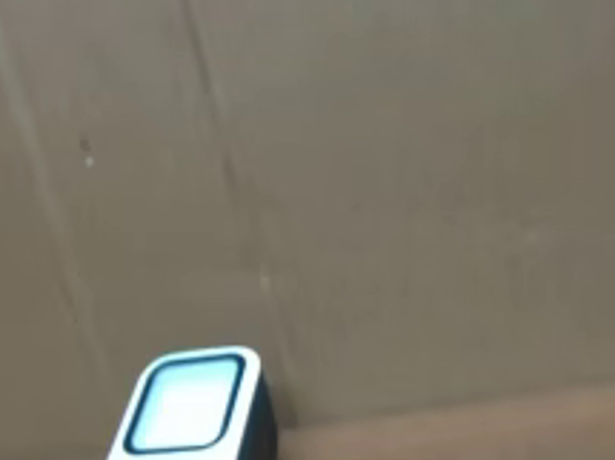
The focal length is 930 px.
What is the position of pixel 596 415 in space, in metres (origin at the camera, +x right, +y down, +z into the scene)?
(0.195, 0.125, 0.607)

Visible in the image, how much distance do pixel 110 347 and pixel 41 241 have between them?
0.094 m

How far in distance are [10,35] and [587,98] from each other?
0.390 metres

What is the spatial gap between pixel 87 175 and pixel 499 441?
344 mm

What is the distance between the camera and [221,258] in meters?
0.675

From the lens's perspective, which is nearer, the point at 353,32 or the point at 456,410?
the point at 353,32

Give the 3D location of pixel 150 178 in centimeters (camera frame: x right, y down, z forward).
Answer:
(-11.0, -3.5, 66.9)

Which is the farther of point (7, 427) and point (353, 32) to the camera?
point (7, 427)

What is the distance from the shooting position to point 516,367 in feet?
2.153

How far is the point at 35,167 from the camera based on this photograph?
2.236 feet

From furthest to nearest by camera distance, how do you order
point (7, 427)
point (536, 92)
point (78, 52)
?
point (7, 427) → point (78, 52) → point (536, 92)

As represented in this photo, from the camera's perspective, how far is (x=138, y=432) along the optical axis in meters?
0.588

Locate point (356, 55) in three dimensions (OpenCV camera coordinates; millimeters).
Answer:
(33, -112, 618)

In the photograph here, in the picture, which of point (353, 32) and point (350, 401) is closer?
point (353, 32)

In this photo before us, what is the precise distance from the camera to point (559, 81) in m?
0.599

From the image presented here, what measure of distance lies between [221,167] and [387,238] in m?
0.126

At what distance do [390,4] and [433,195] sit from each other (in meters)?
0.127

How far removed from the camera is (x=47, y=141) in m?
0.675

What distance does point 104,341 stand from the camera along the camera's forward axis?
71.1 cm

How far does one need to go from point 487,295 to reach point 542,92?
0.468ft

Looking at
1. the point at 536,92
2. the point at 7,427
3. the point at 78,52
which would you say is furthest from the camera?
the point at 7,427

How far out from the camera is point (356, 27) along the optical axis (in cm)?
61.3

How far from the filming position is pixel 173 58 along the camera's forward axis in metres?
0.642
